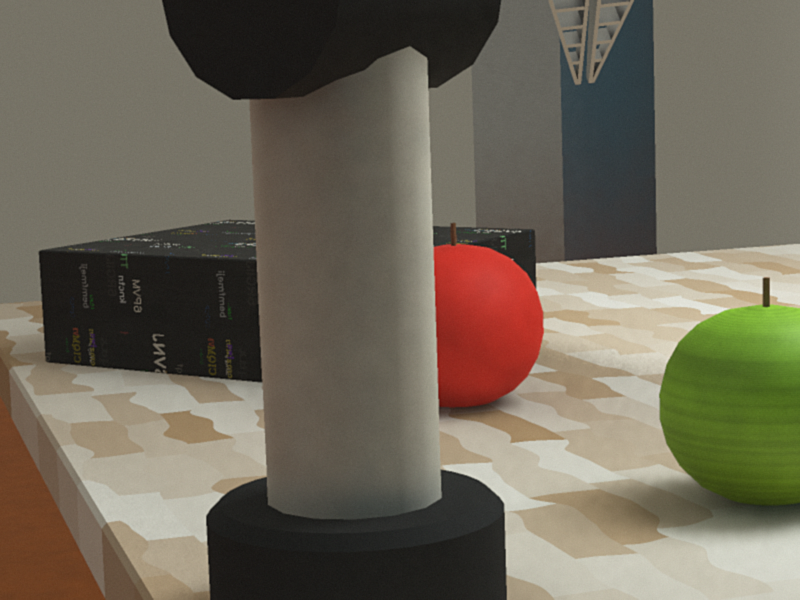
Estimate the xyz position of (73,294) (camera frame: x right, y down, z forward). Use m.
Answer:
(-0.172, -0.003, 0.944)

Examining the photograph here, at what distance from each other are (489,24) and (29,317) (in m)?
0.69

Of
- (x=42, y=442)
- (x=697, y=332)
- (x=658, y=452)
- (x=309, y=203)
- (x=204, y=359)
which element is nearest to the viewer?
(x=309, y=203)

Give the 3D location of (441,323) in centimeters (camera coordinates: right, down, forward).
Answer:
(1.8, 1.0, 76.9)

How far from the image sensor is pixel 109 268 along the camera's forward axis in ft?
3.04

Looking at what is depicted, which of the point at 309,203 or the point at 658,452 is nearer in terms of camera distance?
the point at 309,203

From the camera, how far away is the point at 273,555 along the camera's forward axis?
0.48 meters

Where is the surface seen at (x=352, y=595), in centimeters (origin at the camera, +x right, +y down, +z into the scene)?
(-1.3, 7.8, 47.4)

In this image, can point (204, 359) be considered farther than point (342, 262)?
Yes

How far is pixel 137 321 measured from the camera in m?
0.92

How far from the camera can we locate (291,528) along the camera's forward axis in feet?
1.58

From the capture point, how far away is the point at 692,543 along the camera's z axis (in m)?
0.58

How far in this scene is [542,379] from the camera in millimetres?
866

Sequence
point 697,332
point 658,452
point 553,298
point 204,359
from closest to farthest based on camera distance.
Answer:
1. point 697,332
2. point 658,452
3. point 204,359
4. point 553,298

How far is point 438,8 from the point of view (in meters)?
0.48

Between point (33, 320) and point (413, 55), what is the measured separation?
68.1cm

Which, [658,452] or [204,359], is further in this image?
[204,359]

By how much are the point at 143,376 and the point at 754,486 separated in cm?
40.0

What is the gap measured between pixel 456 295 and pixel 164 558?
0.23 metres

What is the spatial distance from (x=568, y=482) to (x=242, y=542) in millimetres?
208

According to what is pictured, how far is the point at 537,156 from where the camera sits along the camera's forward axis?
2.21 m

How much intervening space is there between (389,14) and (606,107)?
170.9 cm

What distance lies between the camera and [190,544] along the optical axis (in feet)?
1.96
